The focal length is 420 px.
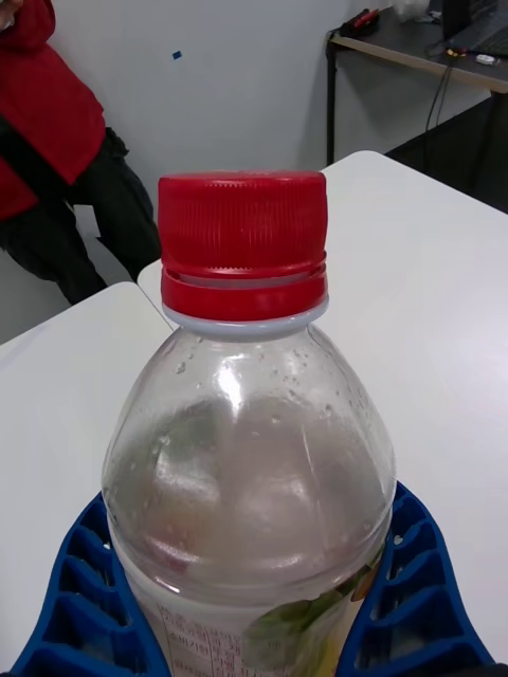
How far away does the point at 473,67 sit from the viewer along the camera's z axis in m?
1.297

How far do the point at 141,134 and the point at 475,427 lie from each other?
147.3cm

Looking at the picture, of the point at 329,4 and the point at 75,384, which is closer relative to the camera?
the point at 75,384

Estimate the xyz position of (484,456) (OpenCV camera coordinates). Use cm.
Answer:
(28.2, 13.8, 49.6)

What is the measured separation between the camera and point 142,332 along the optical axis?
69.3cm

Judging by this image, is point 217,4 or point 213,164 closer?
point 217,4

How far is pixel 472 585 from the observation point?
1.378ft

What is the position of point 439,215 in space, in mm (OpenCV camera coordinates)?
(353, -235, 766)

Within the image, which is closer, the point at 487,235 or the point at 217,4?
the point at 487,235

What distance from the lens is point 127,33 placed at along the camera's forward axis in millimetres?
1285

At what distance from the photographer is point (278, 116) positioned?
5.812ft

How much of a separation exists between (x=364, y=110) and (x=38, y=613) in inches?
89.24

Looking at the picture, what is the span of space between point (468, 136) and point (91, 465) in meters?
2.610

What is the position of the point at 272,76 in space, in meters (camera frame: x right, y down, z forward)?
(0.091, -1.059, 1.644)

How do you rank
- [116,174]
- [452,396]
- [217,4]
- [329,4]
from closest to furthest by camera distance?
[452,396] < [116,174] < [217,4] < [329,4]

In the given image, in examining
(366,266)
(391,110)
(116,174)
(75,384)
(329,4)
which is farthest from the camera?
(391,110)

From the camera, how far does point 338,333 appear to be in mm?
632

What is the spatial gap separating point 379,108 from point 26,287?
1856 millimetres

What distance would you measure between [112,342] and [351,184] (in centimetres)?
57.2

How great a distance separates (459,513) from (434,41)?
5.446 feet

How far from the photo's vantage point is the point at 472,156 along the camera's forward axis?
7.170 feet

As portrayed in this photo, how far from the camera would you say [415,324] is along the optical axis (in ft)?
2.046

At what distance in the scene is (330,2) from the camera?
1581mm
